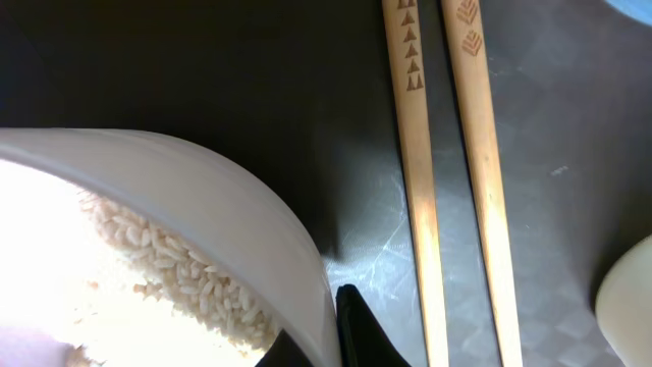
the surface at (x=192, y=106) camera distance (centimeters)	9
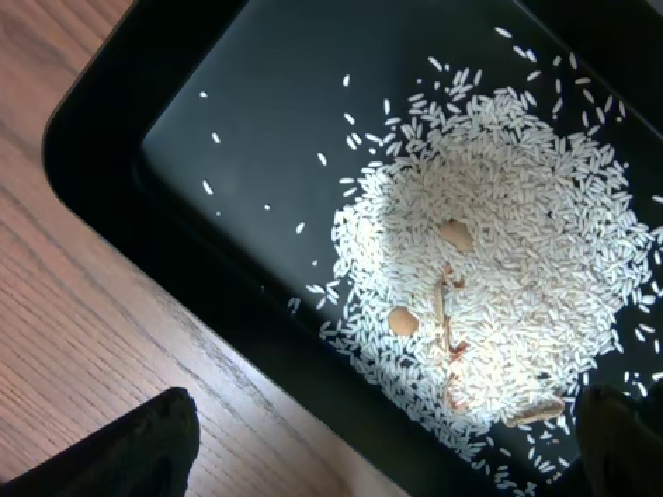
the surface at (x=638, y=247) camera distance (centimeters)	18
